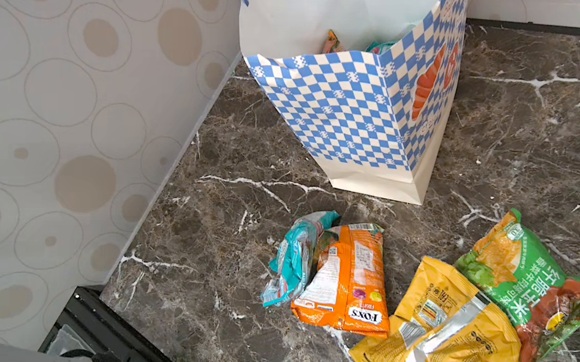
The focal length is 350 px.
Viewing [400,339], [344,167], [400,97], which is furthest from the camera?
[344,167]

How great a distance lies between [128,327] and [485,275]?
1.964 ft

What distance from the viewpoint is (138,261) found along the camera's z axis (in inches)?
27.79

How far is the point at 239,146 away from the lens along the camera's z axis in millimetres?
715

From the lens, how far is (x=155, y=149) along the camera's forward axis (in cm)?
80.5

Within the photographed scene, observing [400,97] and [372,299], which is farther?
[372,299]

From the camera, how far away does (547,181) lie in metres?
0.43

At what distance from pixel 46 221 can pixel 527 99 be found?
2.739ft

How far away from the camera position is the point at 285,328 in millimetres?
514

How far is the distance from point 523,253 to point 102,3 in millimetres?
752

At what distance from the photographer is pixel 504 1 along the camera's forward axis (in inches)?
22.26

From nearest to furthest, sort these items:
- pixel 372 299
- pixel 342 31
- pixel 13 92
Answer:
pixel 372 299 < pixel 342 31 < pixel 13 92

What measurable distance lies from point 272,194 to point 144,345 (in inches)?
12.75

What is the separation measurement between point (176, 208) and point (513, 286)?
599 mm

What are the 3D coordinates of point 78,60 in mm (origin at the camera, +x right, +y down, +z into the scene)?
(-354, -189, 655)

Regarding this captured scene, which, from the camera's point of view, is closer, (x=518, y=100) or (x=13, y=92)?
(x=518, y=100)

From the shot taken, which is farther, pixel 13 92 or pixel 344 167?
pixel 13 92

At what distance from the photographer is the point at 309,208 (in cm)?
58.1

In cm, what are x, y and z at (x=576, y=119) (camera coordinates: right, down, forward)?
(40.8, -8.2, 44.6)

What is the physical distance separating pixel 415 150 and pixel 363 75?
13.6 cm

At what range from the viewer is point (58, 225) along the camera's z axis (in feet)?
2.28

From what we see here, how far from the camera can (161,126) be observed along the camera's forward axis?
80.3 cm

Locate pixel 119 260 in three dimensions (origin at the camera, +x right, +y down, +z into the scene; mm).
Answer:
(-333, 151, 733)
